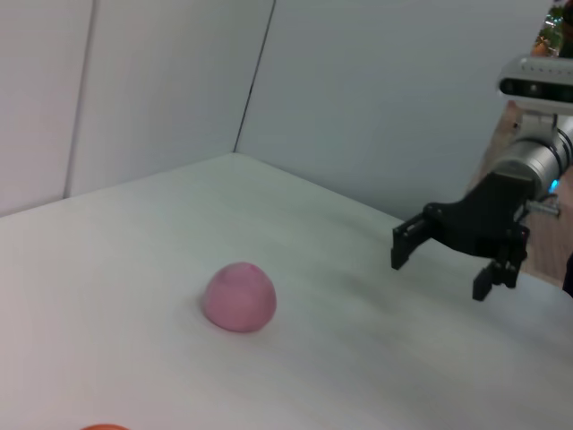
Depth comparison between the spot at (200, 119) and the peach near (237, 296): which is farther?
spot at (200, 119)
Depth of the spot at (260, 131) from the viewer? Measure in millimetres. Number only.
928
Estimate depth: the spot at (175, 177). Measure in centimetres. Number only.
75
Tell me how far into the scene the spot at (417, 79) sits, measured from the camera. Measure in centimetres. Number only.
82
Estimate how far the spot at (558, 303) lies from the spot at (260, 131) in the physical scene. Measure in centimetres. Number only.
52
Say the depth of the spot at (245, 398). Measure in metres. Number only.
0.40
